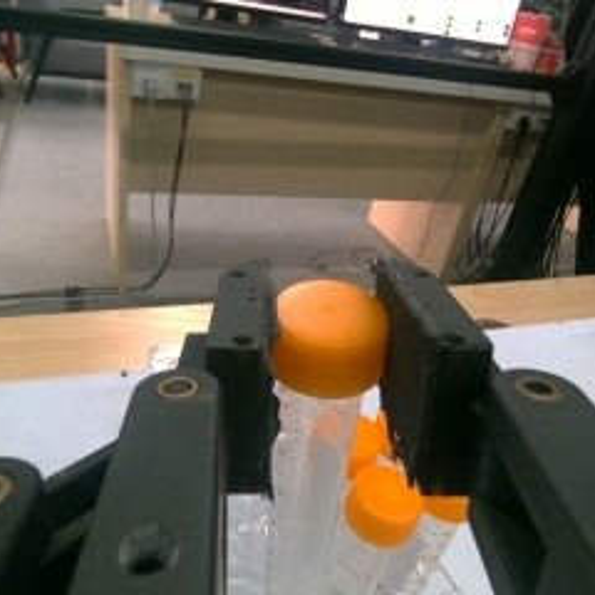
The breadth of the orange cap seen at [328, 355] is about 19 millimeters.
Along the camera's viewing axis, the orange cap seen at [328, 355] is 96 millimeters out.
